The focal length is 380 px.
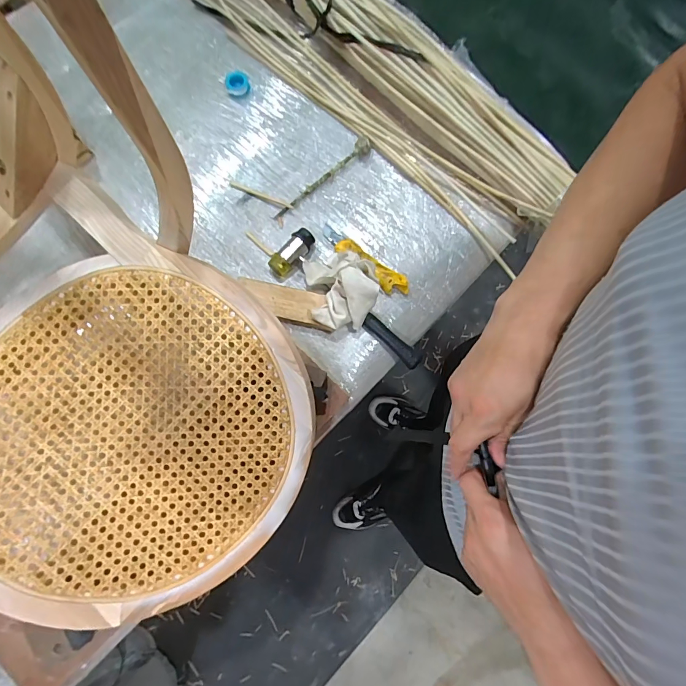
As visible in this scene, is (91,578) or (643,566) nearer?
(643,566)

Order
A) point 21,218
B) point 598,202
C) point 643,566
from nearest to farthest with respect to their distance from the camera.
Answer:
point 643,566
point 598,202
point 21,218

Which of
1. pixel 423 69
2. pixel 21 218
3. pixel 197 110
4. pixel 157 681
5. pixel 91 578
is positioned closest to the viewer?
pixel 91 578

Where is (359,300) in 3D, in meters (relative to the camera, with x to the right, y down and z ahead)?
(0.025, -0.062, 0.546)

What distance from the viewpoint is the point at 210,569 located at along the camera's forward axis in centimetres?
48.8

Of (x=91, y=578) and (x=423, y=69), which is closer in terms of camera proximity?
(x=91, y=578)

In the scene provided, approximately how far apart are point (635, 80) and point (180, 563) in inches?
109.32

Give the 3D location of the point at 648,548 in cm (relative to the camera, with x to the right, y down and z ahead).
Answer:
(15.6, 10.5, 19.2)

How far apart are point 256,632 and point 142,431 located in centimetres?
104.1

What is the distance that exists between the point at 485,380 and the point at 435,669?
4.197 feet

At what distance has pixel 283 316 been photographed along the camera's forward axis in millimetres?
576

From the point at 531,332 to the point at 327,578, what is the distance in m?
1.20

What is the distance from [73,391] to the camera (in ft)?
1.54

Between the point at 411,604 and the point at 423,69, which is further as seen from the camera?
the point at 411,604

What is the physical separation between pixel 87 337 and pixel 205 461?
21.6 centimetres

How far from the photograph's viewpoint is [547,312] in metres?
0.33

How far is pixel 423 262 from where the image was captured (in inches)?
24.63

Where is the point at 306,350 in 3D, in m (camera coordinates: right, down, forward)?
(-0.058, 0.011, 0.594)

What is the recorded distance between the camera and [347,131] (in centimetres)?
66.6

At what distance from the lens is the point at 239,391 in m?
0.48

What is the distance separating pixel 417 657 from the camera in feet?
3.81

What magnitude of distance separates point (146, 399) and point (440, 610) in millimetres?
1203

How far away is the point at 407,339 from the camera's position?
60.4 cm
